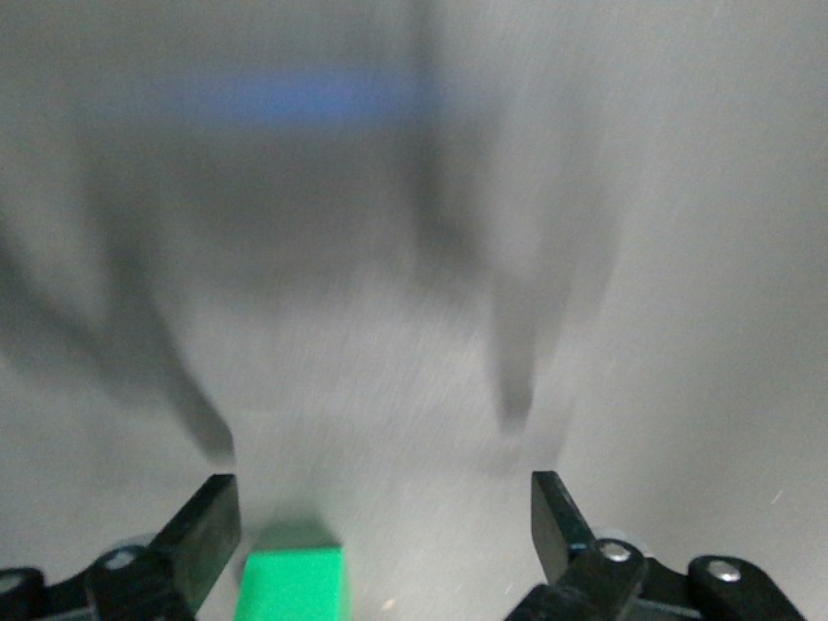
**In this camera frame, is the green cube at (295, 571) above or below where the gripper is pointing, i.e. should it move up or down?**
down

**I need to line up with the green cube at (295, 571). How far sideways? (Unit: mm)**
31 millimetres to the left

**the depth at the green cube at (295, 571)? (Unit: mm)**
169 millimetres

